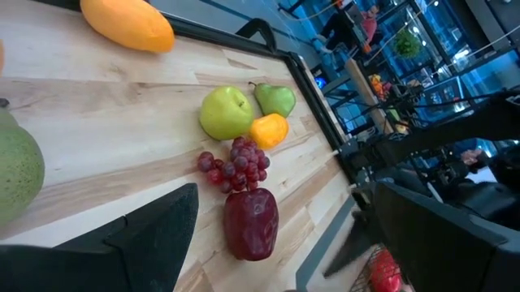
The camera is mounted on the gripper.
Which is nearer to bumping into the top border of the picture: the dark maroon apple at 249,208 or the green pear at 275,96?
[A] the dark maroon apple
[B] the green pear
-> [B]
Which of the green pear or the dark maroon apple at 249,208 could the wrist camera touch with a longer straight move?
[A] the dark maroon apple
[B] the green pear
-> [B]
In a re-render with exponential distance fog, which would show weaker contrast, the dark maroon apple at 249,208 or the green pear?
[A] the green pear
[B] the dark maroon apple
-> [A]
